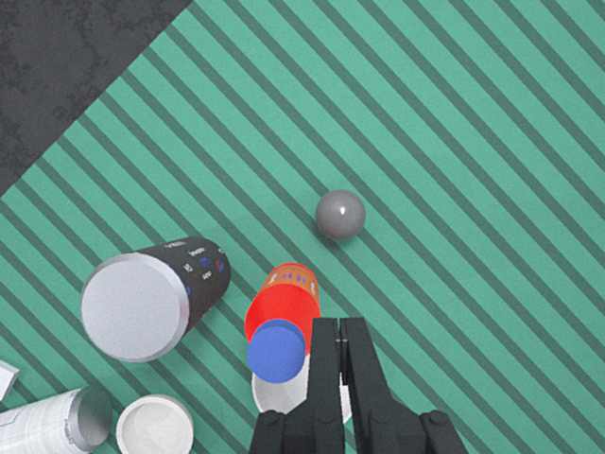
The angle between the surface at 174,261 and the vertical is 0 degrees.
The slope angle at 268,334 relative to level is 1 degree.
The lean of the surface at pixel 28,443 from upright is 79 degrees.
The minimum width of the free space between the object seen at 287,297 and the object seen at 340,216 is 0.03 metres.
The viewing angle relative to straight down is 4 degrees.
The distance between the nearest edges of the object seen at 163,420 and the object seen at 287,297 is 0.12 metres.
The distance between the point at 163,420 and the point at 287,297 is 0.22 metres.
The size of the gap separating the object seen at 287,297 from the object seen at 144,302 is 0.03 metres.
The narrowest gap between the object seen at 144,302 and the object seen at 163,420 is 0.08 metres.
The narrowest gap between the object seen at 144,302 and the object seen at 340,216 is 0.09 metres.
